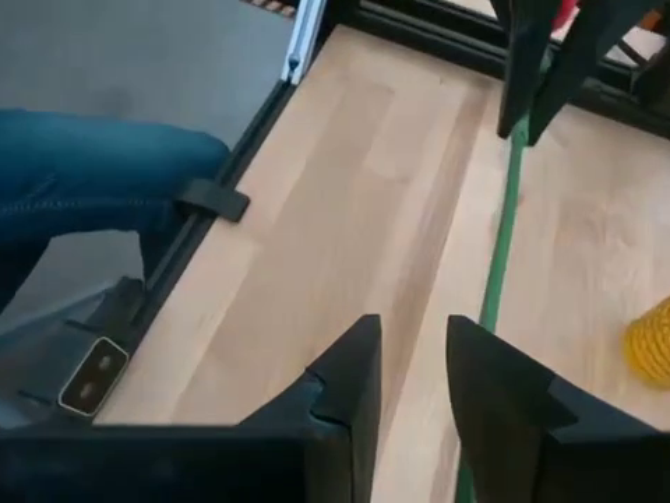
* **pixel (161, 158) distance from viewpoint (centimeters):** 66
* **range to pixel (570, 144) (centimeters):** 44
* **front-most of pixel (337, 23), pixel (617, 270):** pixel (617, 270)
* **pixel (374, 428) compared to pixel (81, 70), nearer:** pixel (374, 428)
